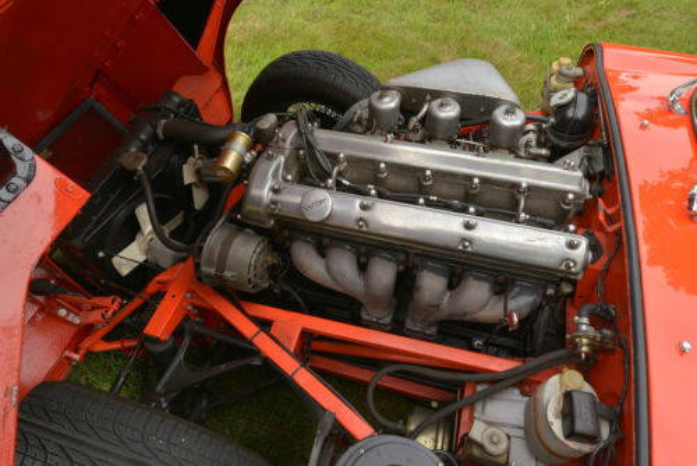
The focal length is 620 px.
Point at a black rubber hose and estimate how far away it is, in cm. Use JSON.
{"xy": [464, 378], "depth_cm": 131.7}
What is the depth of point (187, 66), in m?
1.81
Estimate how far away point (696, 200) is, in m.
1.22
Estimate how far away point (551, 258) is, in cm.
122.6
